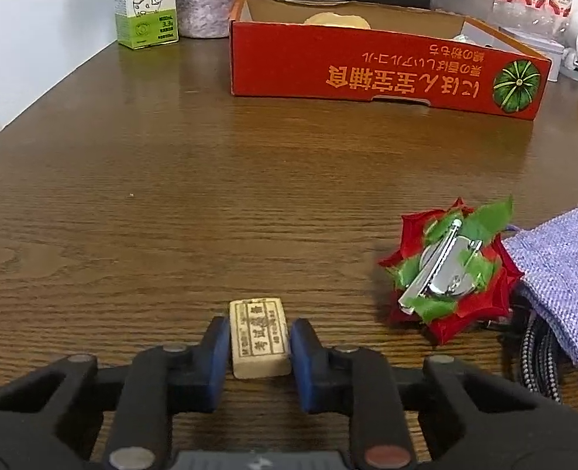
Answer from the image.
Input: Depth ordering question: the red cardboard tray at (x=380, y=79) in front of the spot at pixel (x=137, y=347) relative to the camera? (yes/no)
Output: No
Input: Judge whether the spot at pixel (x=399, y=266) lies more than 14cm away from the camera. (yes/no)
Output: Yes
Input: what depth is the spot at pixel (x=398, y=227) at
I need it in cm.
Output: Looks like 24.3cm.
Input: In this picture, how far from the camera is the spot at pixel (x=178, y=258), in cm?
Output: The camera is 21.1cm from the spot at pixel (x=178, y=258).
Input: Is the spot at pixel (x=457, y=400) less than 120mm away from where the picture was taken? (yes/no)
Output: Yes
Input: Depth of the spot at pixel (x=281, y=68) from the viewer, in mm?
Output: The depth is 370mm.
